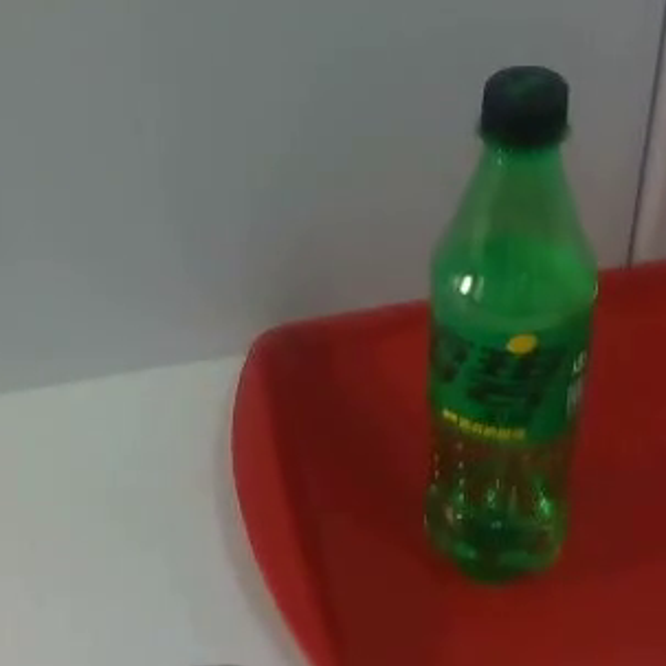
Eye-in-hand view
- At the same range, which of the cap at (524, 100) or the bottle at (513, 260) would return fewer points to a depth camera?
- The cap.
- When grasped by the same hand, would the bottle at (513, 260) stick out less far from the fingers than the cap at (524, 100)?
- No.
